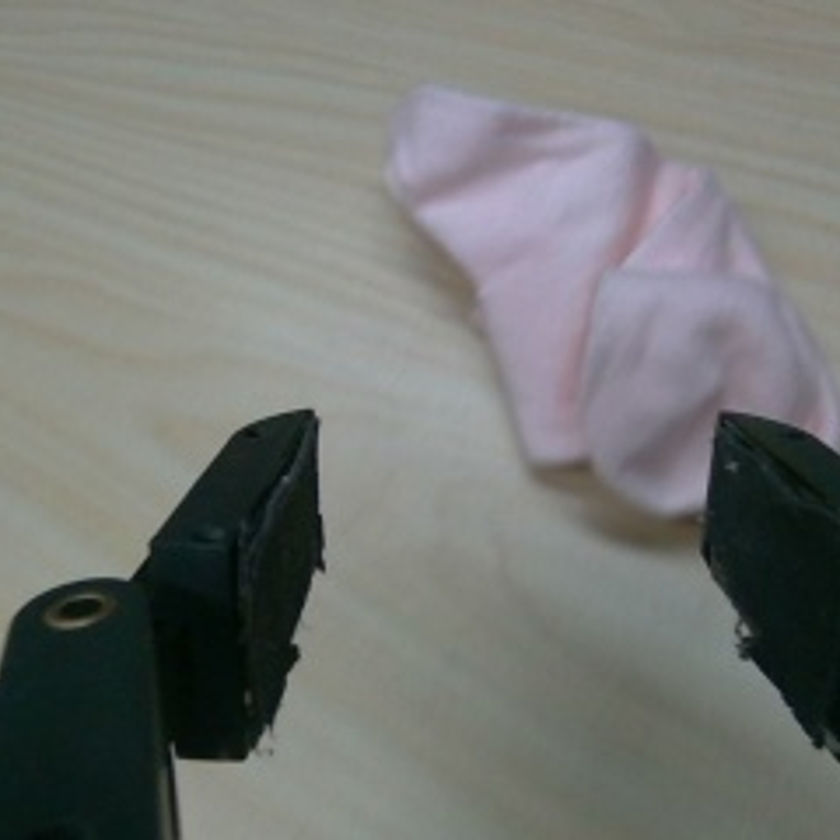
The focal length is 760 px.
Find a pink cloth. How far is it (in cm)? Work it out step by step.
Location: (512, 173)
Endpoints: (489, 336), (732, 212)
Apparent size = sqrt((732 - 489)**2 + (336 - 212)**2) = 273 px
Actual size ~ 6.4 cm
Depth = focal length * actual size / apparent size = 760 * 6.4 / 273 = 17.8 cm
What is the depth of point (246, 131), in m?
0.238
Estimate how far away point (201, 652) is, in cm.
6.9
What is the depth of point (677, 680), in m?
0.144
